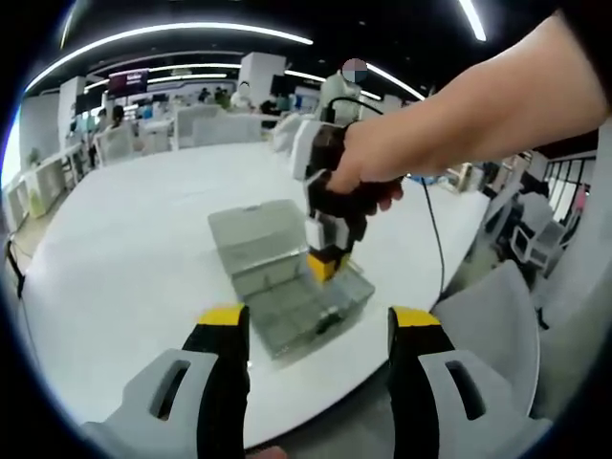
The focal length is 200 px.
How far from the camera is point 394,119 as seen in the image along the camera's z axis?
136 mm

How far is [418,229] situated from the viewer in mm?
531

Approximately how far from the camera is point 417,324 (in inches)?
3.12

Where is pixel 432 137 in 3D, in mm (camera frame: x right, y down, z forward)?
(84, -61, 118)

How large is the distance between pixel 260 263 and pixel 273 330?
0.326 feet

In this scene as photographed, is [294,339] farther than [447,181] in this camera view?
No

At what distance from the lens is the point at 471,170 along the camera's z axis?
108.0 cm

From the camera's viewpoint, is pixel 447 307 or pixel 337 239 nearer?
pixel 337 239

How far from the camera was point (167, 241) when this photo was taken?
330 millimetres

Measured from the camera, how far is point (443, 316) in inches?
10.48

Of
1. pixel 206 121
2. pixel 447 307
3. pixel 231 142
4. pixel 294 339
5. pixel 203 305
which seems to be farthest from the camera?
pixel 231 142

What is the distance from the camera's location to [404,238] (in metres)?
0.479

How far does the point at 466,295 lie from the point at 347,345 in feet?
0.705

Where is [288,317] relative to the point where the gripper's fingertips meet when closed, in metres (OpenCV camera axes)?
(-0.033, 0.080, 0.132)

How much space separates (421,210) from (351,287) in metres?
0.498

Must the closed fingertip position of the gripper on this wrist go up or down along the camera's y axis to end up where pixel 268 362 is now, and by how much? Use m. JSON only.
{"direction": "down", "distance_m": 0.116}

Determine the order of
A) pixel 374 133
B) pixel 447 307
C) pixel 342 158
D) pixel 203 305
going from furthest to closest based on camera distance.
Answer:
pixel 447 307 → pixel 203 305 → pixel 342 158 → pixel 374 133

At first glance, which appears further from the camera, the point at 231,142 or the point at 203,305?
the point at 231,142

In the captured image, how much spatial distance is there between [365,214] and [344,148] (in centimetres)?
7.3

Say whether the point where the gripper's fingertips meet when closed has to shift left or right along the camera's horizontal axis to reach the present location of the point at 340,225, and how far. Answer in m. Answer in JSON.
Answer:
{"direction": "right", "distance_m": 0.028}

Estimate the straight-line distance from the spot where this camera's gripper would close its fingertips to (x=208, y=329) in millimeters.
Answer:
67

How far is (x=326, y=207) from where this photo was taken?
18.9 cm

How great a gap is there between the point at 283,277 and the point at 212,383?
26.3 centimetres

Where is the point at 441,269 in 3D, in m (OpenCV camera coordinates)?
(0.291, 0.107, 0.393)

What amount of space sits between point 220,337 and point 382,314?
0.895ft

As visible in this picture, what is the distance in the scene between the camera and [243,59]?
10.135 ft

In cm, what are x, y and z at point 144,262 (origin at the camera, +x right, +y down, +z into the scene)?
(-30.9, 7.3, 26.9)
